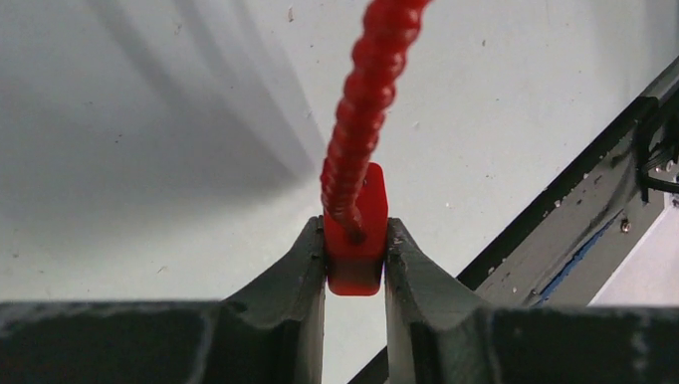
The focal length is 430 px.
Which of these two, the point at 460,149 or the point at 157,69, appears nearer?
the point at 157,69

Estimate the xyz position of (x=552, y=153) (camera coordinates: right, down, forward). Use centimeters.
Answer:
(12.8, -2.3, 24.9)

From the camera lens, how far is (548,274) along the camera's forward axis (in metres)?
0.285

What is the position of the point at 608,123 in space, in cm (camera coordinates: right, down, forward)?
(18.4, -4.6, 27.9)

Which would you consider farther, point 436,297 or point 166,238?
point 166,238

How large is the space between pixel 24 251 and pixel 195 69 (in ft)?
0.223

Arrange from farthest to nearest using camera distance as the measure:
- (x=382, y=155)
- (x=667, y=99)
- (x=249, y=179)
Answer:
1. (x=667, y=99)
2. (x=382, y=155)
3. (x=249, y=179)

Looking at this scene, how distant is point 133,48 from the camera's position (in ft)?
0.391

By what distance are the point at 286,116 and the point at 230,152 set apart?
0.90 inches

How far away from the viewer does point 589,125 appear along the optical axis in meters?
0.266

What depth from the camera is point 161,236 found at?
14.0 centimetres

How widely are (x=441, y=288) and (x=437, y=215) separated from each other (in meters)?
0.128

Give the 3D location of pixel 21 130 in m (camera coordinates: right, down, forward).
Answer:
(-0.080, -0.016, 0.112)

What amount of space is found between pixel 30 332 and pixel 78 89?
9.9cm

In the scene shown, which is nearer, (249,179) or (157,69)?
(157,69)

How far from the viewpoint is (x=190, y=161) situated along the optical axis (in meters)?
0.137

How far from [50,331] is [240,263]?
0.405ft

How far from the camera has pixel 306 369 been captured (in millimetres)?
64

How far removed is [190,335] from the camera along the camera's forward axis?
0.035m

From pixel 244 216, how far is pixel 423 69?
9.4 cm

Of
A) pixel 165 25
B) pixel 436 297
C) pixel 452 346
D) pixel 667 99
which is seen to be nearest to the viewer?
pixel 452 346

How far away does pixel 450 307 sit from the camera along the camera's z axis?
0.074m

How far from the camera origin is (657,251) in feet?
1.291
